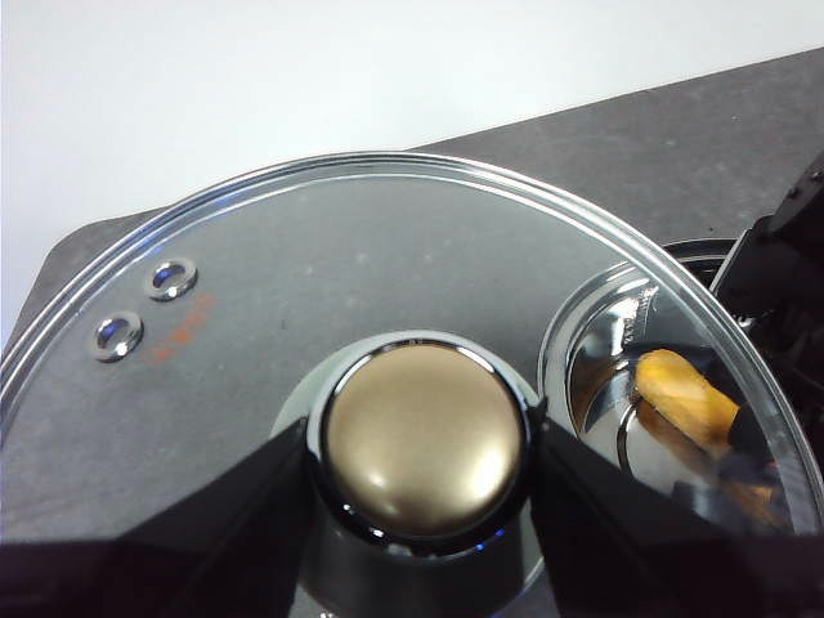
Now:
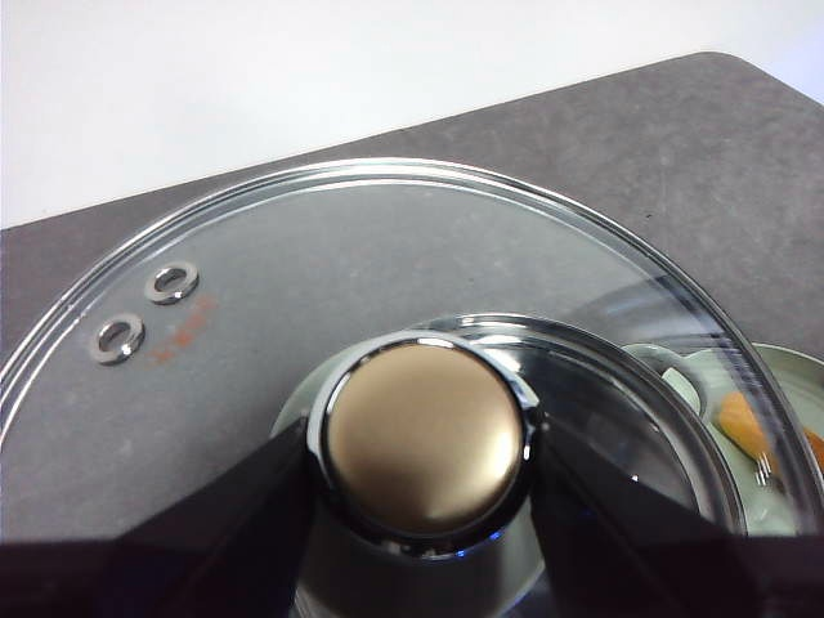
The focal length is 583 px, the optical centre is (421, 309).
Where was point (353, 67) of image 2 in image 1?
[605, 28]
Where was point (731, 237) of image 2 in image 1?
out of view
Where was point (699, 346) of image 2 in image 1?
out of view
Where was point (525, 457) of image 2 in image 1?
moved
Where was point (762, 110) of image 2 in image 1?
out of view
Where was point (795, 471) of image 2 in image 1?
out of view
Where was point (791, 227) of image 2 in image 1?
out of view
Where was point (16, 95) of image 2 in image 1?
[327, 60]
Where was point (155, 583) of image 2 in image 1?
on the gripper
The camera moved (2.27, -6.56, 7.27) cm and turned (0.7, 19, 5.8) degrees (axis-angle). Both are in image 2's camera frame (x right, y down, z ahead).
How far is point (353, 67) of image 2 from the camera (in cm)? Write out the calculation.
Match in image 1: (605, 28)
Lens distortion: small
Without the rotation = (605, 28) rotated by (-0.7, -19, -5.8) degrees = (378, 41)
Shift in y = 41 - 67 = -26 px
Pixels from centre = 41 - 309 = -268 px
Depth = (focal length * move down - pixels from centre * move ahead) / shift = (583 * (-6.56) - (-268) * 7.27) / (-26) = (-3824.48 - (-1948.36)) / (-26) = -1876.12 / (-26) = 72.2 cm
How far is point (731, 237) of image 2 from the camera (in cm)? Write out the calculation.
Match in image 1: out of view, so can't triangulate
Estimated depth ~ 66.4 cm
